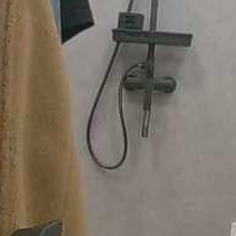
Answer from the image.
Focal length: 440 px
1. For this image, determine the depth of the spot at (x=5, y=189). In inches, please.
16.0 inches
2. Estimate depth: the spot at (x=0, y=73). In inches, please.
15.9 inches
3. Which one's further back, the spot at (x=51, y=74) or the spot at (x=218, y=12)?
The spot at (x=218, y=12)
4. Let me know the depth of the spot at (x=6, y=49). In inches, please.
16.0 inches
